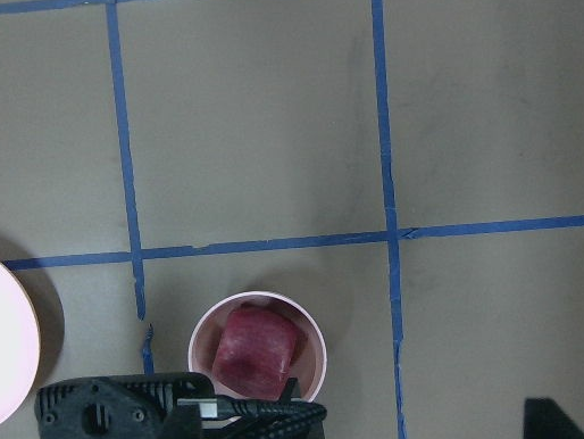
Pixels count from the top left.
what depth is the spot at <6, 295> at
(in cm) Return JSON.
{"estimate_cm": 51.3}

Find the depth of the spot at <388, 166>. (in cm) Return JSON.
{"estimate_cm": 48.5}

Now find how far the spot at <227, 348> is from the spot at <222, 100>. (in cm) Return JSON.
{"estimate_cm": 22.3}

